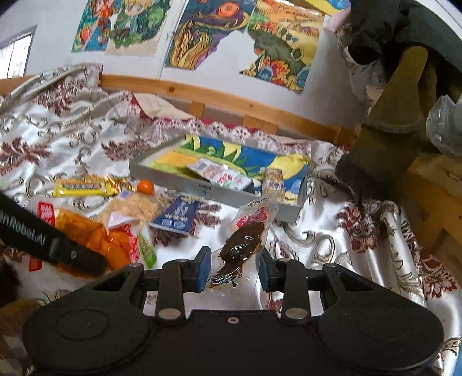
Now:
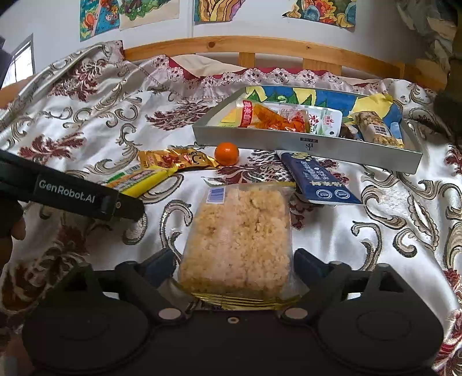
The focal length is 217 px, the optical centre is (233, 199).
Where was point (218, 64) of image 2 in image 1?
[171, 108]
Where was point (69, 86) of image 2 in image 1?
[50, 98]
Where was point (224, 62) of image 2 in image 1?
[177, 107]
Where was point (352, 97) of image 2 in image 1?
[272, 155]
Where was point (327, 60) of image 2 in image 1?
[266, 119]
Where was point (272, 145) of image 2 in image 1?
[179, 187]
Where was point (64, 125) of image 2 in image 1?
[38, 133]
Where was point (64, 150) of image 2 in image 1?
[35, 158]
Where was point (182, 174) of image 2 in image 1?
[108, 197]
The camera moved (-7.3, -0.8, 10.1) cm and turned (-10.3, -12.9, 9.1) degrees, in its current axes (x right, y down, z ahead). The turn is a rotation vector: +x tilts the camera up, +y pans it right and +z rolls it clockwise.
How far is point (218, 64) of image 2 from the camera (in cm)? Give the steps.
Same point in image 1: (171, 108)
Lens distortion: too large to triangulate
Depth ≈ 53.3 cm
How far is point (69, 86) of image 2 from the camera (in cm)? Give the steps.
Same point in image 1: (50, 98)
Lens distortion: too large to triangulate
Depth ≈ 38.3 cm
